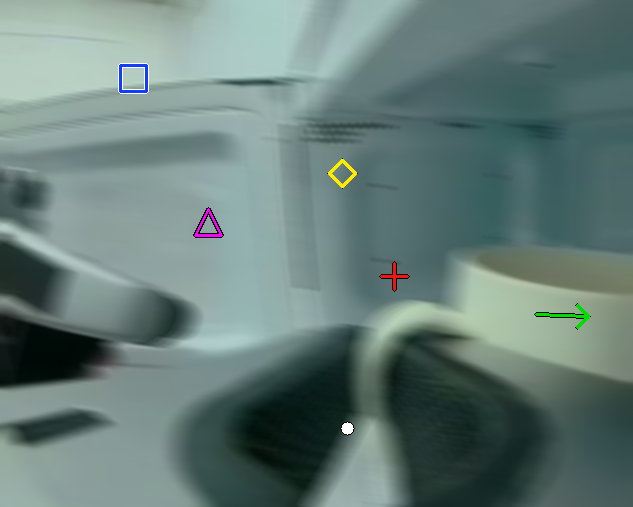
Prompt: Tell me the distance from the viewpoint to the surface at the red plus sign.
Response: Approximately 263 mm

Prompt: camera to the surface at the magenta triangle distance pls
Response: Approximately 225 mm

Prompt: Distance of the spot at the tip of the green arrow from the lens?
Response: Approximately 62 mm

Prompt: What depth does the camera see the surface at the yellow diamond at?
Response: Approximately 208 mm

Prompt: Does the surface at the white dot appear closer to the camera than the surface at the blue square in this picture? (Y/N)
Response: Y

